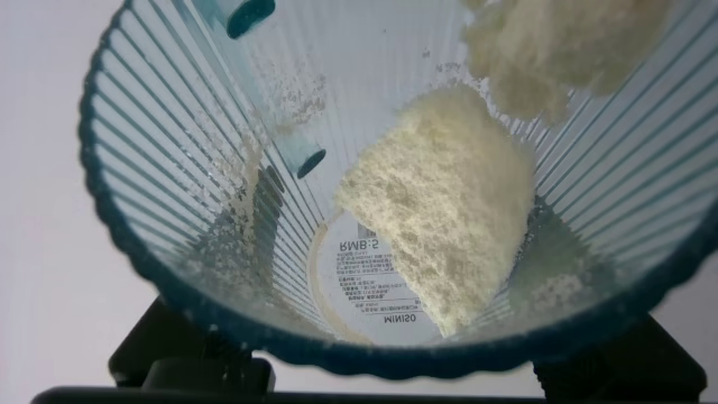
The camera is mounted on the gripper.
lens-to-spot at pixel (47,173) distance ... 0.329 m
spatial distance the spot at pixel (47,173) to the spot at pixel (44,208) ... 0.033 m
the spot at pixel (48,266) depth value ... 0.345 m
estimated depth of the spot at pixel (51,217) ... 0.336 m
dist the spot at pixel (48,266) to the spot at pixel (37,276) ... 0.016 m
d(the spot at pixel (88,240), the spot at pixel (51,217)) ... 0.039 m
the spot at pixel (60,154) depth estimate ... 0.327 m
